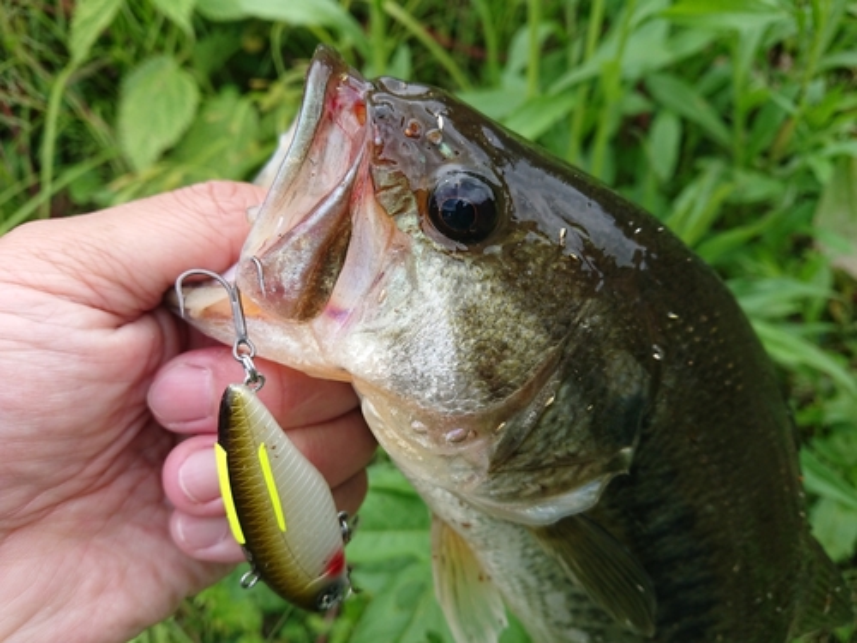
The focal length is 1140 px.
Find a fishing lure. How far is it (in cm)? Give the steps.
Position in the image: (275, 489)
Edges: (196, 270), (319, 609)
Span in pixels = sqrt((319 - 196)^2 + (609 - 270)^2) = 361 px
Physical span: about 8.3 cm
Distance from the camera = focal length * physical span / span in pixels = 1140 * 8.3 / 361 = 26.2 cm
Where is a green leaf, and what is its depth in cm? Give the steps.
Position in the image: (155, 110)
Edges: (134, 168), (173, 59)
Span in pixels = sqrt((173 - 134)^2 + (168 - 59)^2) = 116 px
Physical span: about 5.0 cm
Distance from the camera = focal length * physical span / span in pixels = 1140 * 5.0 / 116 = 49.1 cm
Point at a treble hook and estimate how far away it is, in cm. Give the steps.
Position in the image: (239, 321)
Edges: (194, 268), (263, 384)
Span in pixels = sqrt((263 - 194)^2 + (384 - 268)^2) = 135 px
Physical span: about 3.1 cm
Distance from the camera = focal length * physical span / span in pixels = 1140 * 3.1 / 135 = 26.2 cm
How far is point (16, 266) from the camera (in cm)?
28.5
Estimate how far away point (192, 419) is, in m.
0.298
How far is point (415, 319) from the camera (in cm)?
25.9
